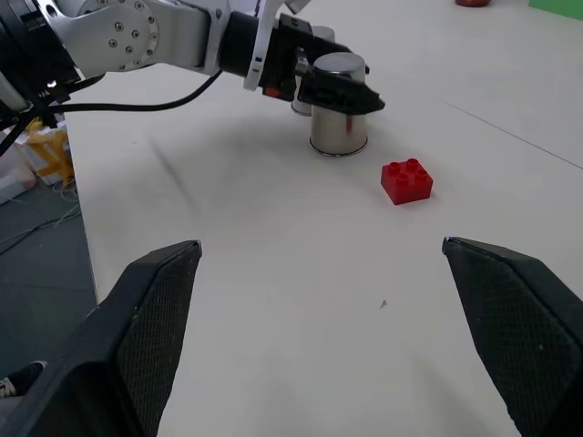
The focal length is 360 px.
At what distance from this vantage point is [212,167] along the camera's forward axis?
333mm

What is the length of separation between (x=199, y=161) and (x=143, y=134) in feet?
0.30

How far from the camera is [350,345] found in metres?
0.20

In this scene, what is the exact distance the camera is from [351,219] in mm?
271

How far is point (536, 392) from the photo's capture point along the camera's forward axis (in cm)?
6.6

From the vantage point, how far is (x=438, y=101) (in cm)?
38.1

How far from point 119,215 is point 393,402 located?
251 mm

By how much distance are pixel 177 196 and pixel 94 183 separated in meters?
0.09

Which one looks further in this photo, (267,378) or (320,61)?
(320,61)

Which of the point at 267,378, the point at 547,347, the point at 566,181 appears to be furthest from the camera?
the point at 566,181

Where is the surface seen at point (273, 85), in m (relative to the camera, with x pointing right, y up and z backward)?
(-0.011, 0.112, -0.302)

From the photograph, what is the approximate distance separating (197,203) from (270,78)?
0.12 m

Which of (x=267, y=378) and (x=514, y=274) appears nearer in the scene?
(x=514, y=274)

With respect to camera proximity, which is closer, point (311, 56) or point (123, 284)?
point (123, 284)

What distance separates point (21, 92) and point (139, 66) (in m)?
0.08

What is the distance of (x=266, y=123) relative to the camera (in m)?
0.38

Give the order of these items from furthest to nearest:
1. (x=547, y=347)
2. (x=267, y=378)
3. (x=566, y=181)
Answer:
1. (x=566, y=181)
2. (x=267, y=378)
3. (x=547, y=347)

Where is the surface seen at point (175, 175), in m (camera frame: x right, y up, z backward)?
(-0.103, 0.040, -0.333)

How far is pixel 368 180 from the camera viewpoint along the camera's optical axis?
30.1cm

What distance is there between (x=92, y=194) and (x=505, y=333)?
1.116 ft

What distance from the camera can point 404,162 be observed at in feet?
0.94

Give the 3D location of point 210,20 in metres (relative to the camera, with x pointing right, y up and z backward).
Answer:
(-0.058, 0.150, -0.271)

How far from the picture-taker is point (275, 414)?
0.570 feet
